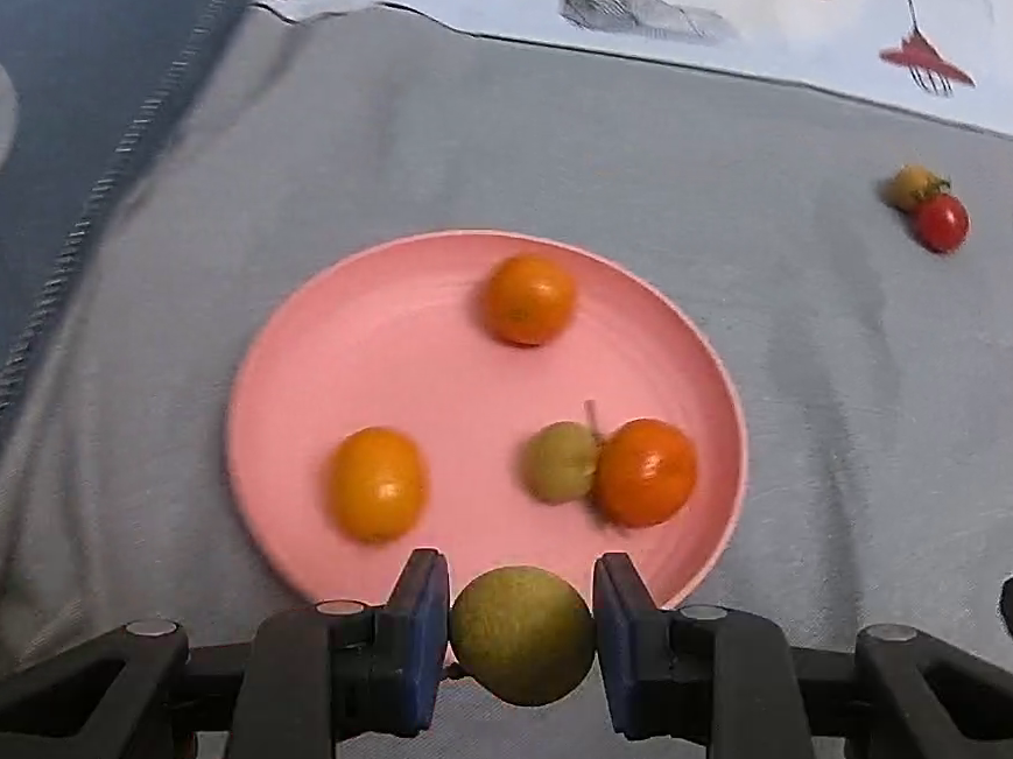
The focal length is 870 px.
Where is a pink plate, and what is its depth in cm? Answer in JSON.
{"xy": [316, 377], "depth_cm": 34.2}
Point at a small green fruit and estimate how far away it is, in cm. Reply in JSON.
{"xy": [561, 464], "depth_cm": 31.8}
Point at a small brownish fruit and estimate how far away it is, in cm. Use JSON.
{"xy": [911, 184], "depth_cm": 45.4}
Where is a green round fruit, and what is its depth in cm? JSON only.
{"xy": [522, 633], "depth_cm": 12.6}
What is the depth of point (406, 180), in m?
0.435
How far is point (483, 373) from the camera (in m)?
0.359
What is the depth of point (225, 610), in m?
0.282
